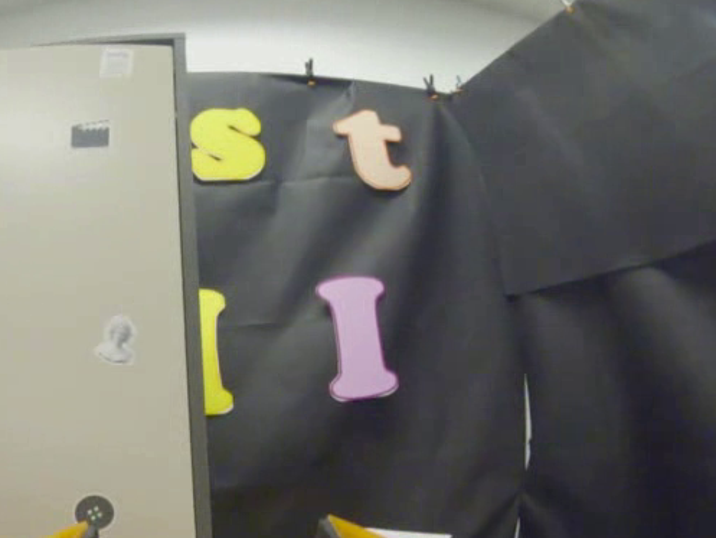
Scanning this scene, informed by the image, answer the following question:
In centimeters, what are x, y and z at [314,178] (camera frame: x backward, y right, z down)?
(-104.9, -8.8, -23.6)

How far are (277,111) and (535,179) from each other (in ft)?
2.086

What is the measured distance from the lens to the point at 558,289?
97.0cm

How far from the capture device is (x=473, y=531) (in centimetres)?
90.2

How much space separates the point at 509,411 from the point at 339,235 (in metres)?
0.590

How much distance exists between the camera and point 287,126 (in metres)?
1.089

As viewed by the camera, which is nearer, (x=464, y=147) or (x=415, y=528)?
(x=415, y=528)

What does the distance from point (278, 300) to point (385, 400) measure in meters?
0.319

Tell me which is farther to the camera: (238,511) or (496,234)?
(496,234)

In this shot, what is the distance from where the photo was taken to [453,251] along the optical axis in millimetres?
1080

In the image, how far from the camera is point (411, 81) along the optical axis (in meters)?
1.285

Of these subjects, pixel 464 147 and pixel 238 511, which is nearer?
pixel 238 511

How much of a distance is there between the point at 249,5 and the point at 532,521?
175.6cm

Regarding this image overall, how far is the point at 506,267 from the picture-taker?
3.581 feet

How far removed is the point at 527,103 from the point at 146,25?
105.1 centimetres

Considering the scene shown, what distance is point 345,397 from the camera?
886mm

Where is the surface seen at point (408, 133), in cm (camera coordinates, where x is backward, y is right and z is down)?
(-118.5, 15.4, -40.2)

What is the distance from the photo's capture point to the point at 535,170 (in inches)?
40.71

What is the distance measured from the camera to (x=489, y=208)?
1.151m

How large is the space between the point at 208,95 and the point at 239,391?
0.796m

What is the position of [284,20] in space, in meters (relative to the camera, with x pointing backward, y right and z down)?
(-1.236, -0.140, -0.867)
